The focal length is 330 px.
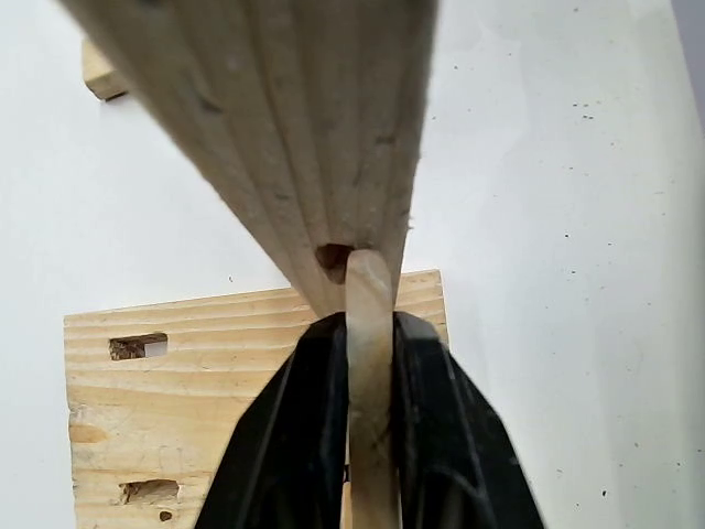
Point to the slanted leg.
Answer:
[275, 121]

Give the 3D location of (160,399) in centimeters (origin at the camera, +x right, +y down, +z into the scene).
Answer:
(-9.9, 5.2, 16.2)

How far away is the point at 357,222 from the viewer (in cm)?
7.3

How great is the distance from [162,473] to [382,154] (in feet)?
0.577

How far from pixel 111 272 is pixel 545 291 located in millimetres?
297

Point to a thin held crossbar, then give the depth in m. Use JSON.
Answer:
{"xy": [370, 379], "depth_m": 0.079}

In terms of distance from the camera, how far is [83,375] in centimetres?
16.8

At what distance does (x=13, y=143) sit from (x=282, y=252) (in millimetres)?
313

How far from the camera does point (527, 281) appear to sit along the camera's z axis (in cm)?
21.5

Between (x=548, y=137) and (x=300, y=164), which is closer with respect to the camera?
(x=300, y=164)

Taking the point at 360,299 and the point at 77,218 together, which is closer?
the point at 360,299

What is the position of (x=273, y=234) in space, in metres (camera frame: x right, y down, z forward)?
(-0.022, -0.014, 0.083)

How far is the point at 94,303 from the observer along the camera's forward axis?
9.38 inches

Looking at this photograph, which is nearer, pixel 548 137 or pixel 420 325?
pixel 420 325

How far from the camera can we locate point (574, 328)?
0.210m

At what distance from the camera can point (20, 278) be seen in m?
0.246

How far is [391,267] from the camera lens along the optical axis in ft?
0.303

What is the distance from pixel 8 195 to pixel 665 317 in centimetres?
46.9

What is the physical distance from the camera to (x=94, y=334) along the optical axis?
171 mm
